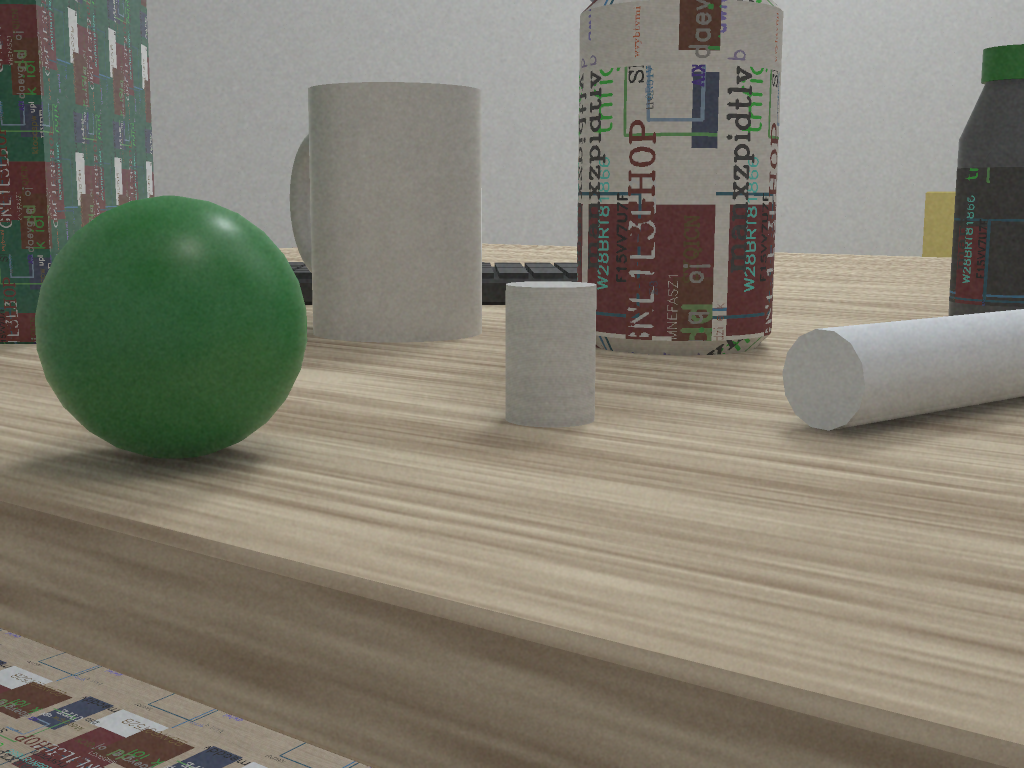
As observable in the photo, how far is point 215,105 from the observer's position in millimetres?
3797

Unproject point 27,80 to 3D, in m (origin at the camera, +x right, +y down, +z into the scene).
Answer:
(-0.183, -0.115, 0.449)

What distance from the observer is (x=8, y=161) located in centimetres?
45.3

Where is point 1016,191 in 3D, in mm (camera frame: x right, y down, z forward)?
(198, -76, 466)

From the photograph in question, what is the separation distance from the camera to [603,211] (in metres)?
0.437

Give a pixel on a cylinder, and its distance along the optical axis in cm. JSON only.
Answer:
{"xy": [550, 353], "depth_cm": 29.4}

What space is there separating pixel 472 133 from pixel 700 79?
10.5 centimetres

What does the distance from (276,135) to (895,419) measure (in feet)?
11.933

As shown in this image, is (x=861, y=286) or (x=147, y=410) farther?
(x=861, y=286)

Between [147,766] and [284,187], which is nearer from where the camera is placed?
[147,766]

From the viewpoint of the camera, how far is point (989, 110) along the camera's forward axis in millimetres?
473

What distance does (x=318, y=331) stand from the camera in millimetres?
491

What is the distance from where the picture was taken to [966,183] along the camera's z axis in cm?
48.0

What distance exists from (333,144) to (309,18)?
3411mm

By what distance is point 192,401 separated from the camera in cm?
23.7

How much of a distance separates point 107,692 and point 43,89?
2209 millimetres

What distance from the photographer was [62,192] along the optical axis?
1.556 ft

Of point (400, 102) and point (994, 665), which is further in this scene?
point (400, 102)
